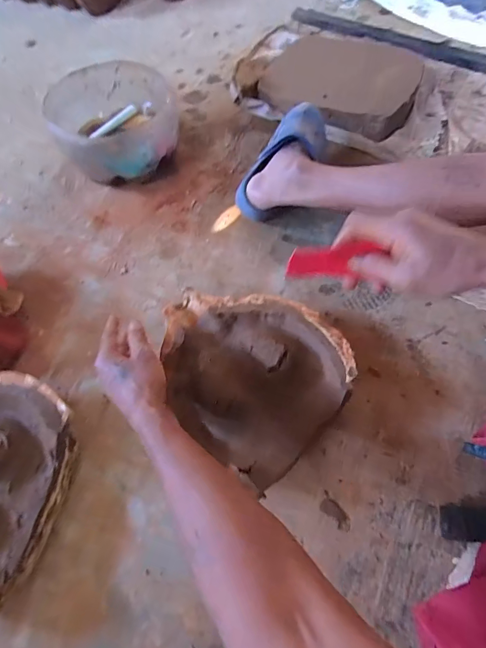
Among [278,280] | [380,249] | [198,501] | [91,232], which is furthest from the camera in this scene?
[91,232]

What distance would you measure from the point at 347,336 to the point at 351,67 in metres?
0.598

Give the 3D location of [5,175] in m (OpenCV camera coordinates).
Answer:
(-0.497, -0.311, 0.755)

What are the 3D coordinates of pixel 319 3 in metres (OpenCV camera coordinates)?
(0.214, -0.895, 1.006)

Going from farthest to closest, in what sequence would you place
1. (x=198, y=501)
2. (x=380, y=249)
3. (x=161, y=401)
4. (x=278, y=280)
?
1. (x=278, y=280)
2. (x=161, y=401)
3. (x=380, y=249)
4. (x=198, y=501)

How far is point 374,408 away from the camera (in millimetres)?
517

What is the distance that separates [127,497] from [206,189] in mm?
565

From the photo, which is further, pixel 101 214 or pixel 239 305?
pixel 101 214

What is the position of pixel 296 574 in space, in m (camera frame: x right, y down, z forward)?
(0.037, 0.175, 0.252)

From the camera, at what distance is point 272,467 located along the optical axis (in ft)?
1.465

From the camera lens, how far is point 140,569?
43.8 cm

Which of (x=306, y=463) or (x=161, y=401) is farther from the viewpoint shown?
(x=306, y=463)

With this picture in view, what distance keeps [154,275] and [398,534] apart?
20.76 inches

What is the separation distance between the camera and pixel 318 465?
19.15 inches

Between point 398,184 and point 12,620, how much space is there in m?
0.741

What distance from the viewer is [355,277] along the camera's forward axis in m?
0.386

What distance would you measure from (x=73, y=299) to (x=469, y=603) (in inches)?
25.69

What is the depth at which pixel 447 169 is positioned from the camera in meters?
0.492

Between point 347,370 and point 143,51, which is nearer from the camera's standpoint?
point 347,370

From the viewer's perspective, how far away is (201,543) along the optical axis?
273 mm

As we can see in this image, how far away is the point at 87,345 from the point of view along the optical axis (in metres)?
0.582

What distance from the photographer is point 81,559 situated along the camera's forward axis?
1.453 feet

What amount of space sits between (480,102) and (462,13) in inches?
12.74
